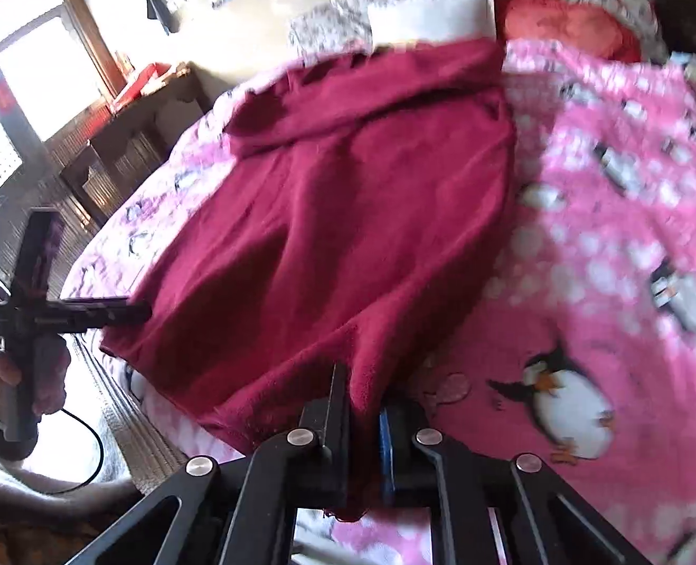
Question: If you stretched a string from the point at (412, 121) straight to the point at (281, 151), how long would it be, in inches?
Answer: 7.0 inches or so.

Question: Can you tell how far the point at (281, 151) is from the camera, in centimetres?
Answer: Somewhere near 38.3 centimetres.

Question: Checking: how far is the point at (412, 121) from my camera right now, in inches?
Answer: 11.3 inches or so.

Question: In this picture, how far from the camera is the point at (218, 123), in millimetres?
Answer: Depth: 560 millimetres.

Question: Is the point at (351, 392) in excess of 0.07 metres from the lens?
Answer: Yes

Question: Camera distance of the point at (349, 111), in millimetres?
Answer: It's roughly 340 millimetres from the lens.

